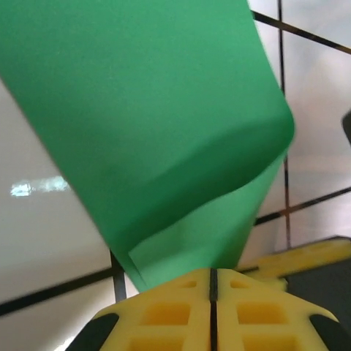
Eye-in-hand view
Q1. Euclidean distance, fingertips → the paper near <160, 131> in mm? Roughly is fine.
A1. I'd put it at 56mm.

